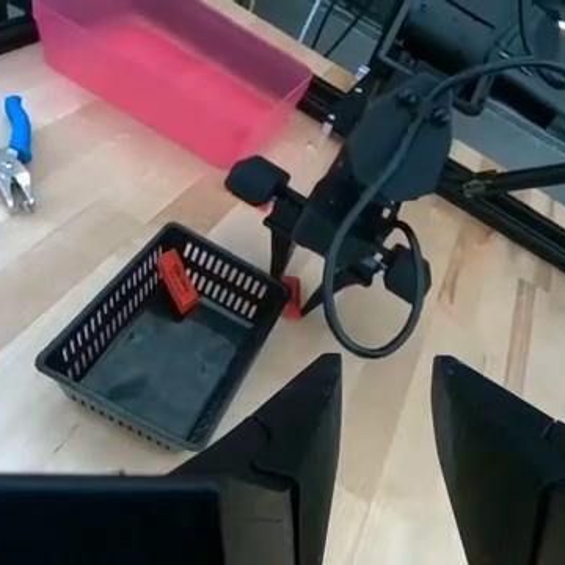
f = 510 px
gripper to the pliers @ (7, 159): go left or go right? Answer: left
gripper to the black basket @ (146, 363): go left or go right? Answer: left
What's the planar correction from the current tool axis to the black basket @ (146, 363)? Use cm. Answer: left: 15.6 / down: 13.0
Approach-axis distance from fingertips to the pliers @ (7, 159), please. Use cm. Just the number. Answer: 34.2
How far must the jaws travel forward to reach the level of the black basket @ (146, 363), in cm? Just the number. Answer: 24.4
